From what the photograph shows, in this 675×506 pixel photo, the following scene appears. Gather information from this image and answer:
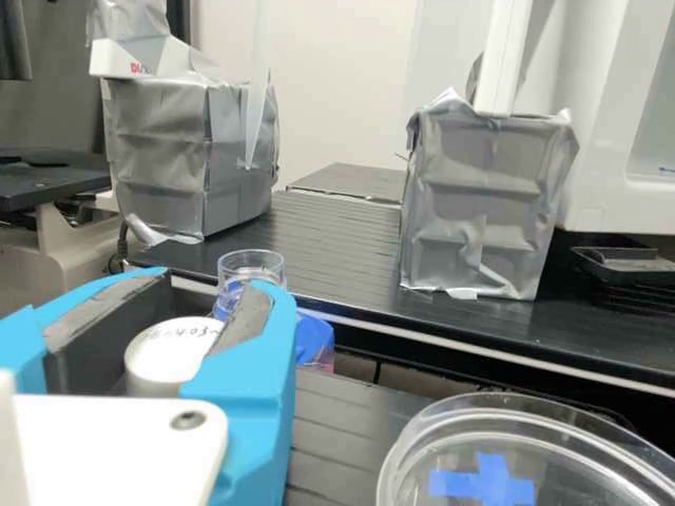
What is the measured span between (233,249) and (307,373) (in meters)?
0.174

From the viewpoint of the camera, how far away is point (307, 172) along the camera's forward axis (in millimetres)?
1168

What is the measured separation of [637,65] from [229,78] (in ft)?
0.987

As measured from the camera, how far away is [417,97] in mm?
550

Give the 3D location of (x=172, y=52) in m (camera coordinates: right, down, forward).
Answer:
(-0.135, -0.161, 0.371)

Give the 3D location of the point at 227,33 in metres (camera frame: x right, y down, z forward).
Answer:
(-0.282, -0.543, 1.144)

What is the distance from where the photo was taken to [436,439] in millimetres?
156

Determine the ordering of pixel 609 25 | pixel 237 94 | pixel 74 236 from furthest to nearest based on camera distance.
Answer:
pixel 74 236 > pixel 237 94 > pixel 609 25

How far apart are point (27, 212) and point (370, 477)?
1.240 ft

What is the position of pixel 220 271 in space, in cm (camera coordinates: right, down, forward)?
(-6.5, 1.0, 24.7)

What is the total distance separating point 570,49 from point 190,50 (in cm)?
29.1

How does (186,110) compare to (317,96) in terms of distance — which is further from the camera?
(317,96)

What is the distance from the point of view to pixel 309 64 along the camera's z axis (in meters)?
1.084

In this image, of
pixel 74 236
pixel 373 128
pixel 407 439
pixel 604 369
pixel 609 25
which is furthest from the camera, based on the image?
pixel 373 128

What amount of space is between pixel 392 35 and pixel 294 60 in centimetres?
23.7

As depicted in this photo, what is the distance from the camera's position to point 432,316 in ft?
0.868

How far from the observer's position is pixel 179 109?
330mm

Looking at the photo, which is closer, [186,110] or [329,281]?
[329,281]

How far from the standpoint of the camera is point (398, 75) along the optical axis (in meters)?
1.033

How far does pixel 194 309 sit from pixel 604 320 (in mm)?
253

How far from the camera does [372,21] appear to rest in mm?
1016

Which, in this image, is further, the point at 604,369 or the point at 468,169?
the point at 468,169

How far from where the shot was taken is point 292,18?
1.064 m
